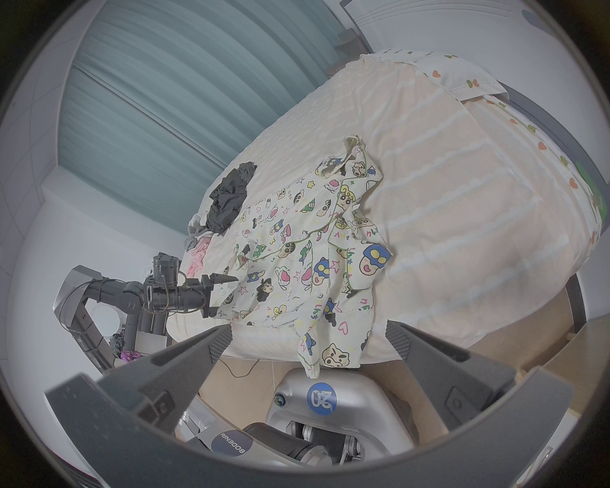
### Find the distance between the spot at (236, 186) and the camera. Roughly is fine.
Roughly 777 mm.

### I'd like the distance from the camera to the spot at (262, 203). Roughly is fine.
Roughly 568 mm.

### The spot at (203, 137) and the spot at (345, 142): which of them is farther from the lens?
The spot at (203, 137).

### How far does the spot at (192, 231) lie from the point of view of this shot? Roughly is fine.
Roughly 763 mm.

